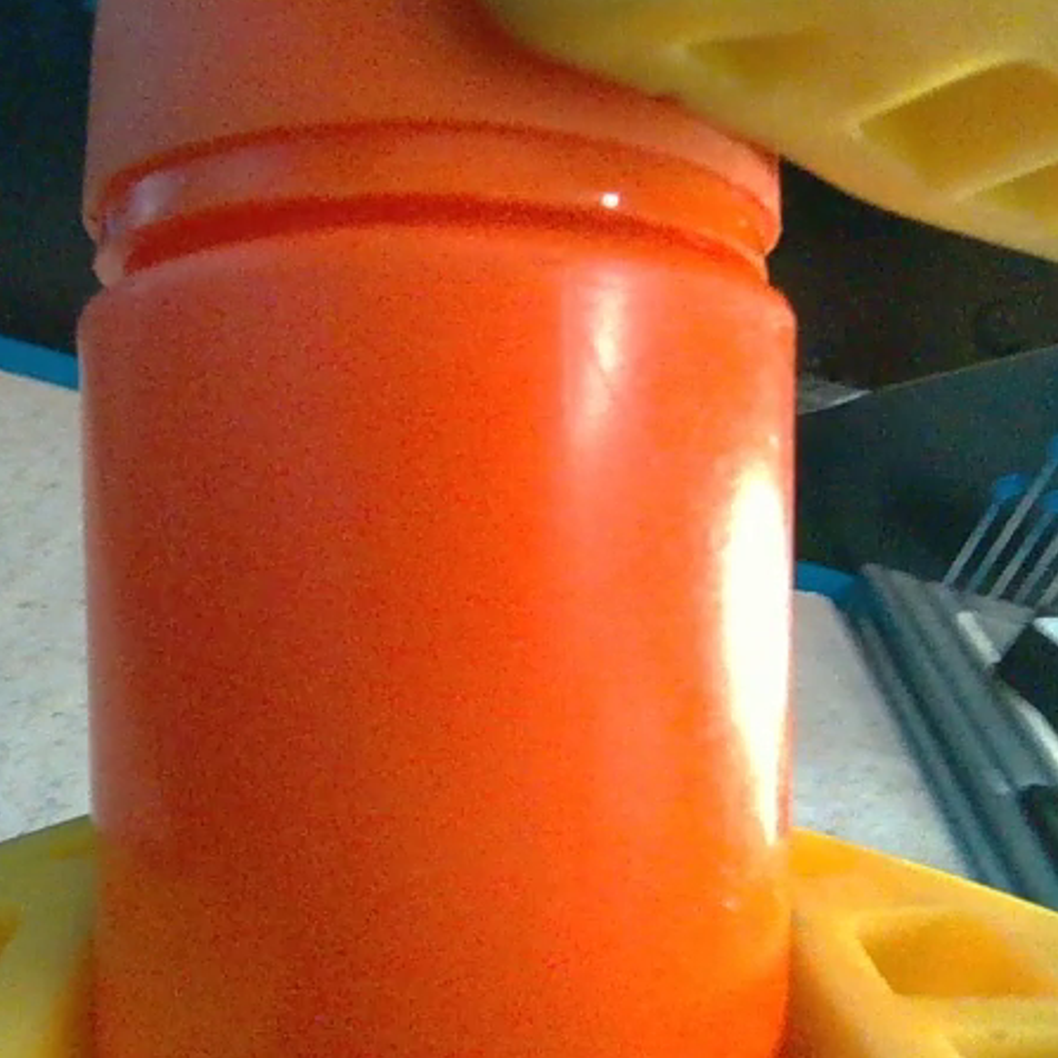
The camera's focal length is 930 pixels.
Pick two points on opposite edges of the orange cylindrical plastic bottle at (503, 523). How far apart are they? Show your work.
True size ≈ 4.7 cm
Opposite edges: (88, 523), (786, 523)
Size in pixels = 786 − 88 = 698 px
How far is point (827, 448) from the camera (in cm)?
62.7
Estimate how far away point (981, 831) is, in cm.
45.4
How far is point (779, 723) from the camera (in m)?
0.064
